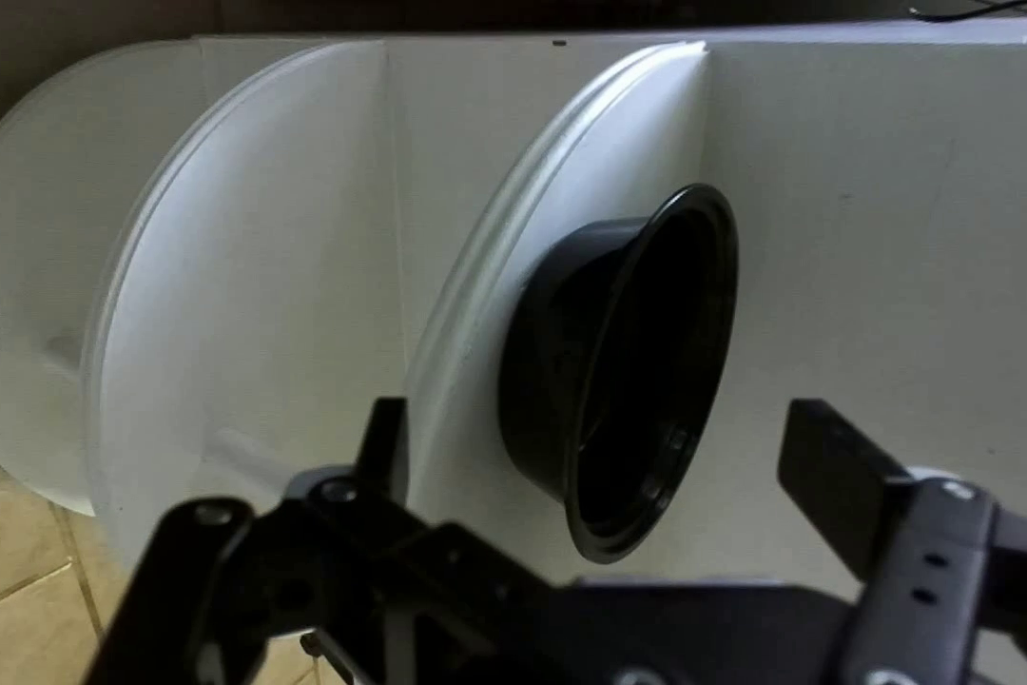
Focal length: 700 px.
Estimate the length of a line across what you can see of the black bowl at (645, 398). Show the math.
Physical size ≈ 12.1 cm
Opposite edges: (566, 512), (657, 211)
Apparent size = √((657 − 566)² + (512 − 211)²) = 314 px
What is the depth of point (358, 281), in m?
0.599
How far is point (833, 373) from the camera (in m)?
0.417
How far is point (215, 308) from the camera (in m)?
0.493
